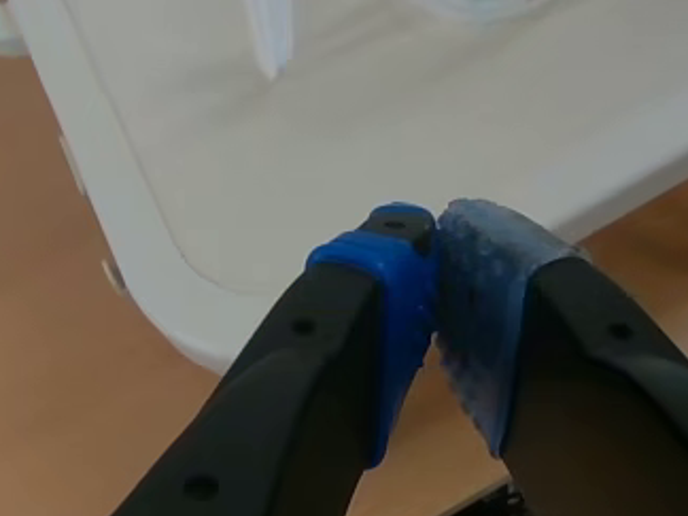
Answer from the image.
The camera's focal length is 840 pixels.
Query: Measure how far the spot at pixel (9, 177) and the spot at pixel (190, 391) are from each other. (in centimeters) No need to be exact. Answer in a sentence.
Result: I get 21 centimetres.
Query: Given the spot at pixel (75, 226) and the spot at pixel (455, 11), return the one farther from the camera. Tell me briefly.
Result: The spot at pixel (75, 226), I'd say.
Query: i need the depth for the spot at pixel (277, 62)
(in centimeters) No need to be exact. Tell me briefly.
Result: 30 centimetres from the camera.
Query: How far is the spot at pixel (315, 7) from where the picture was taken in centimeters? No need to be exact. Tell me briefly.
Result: Roughly 32 centimetres from the viewpoint.
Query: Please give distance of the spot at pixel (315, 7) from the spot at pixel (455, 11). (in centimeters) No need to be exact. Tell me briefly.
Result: Around 6 centimetres, point to point.
